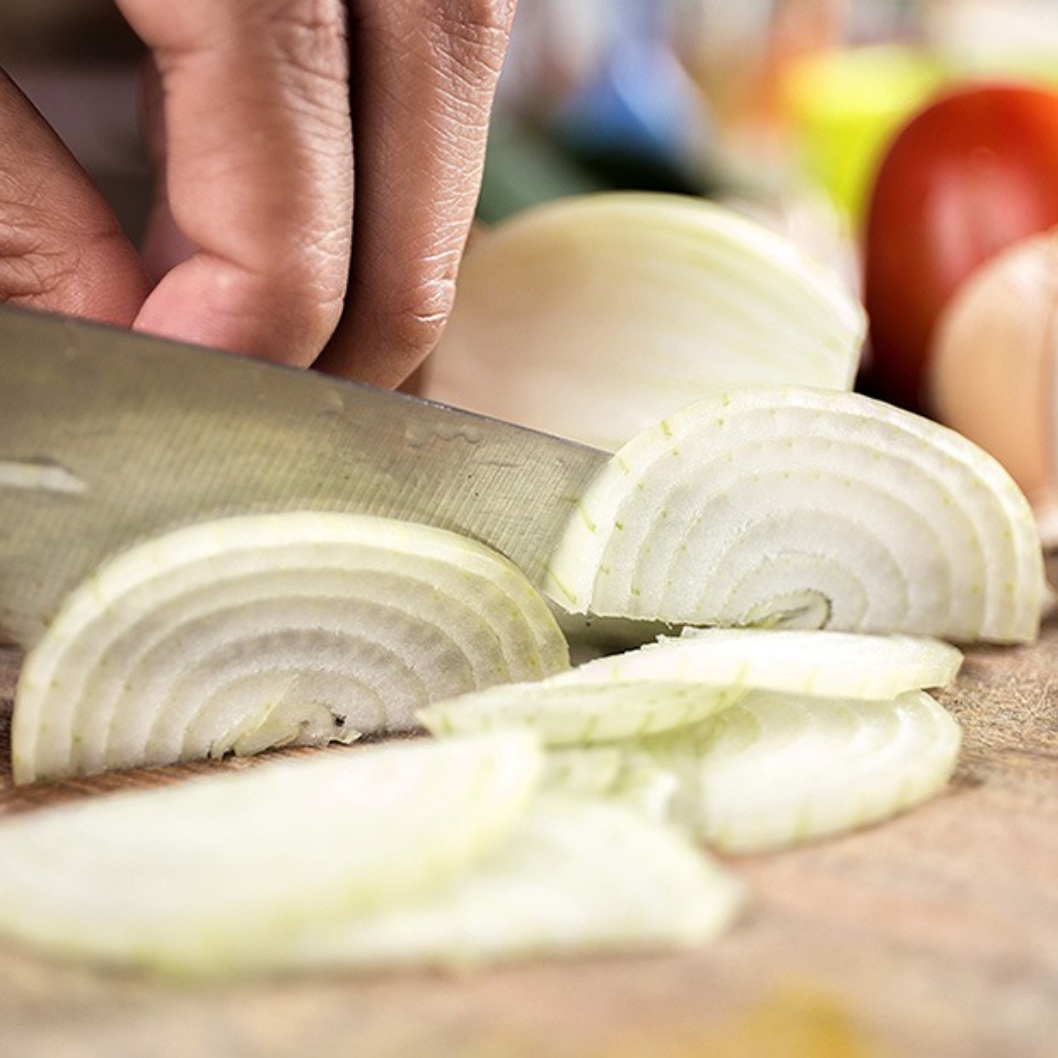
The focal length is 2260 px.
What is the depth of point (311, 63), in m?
0.283
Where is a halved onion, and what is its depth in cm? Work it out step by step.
Location: (273, 640)
Edges: (17, 691), (534, 594)
Apparent span = √((534 − 17)² + (691 − 594)²) = 526 px
Physical span ≈ 6.5 cm
Distance from the camera = focal length × physical span / apparent span = 2260 × 6.5 / 526 = 27.9 cm
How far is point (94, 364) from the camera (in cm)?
27.3
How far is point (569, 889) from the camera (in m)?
0.233
